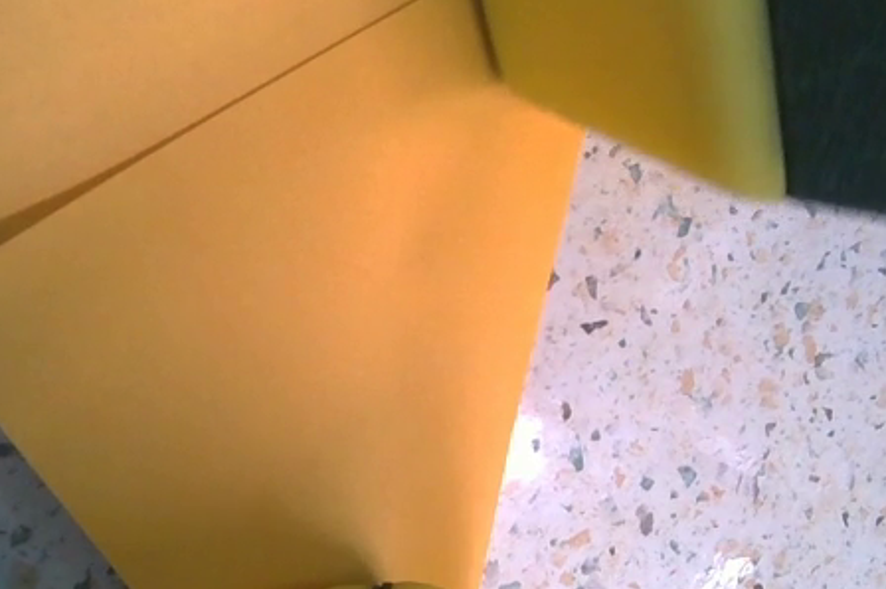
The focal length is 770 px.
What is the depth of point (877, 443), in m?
0.13
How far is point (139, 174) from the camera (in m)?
0.08
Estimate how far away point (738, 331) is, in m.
0.12
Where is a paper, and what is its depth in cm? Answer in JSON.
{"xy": [256, 352], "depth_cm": 8.3}
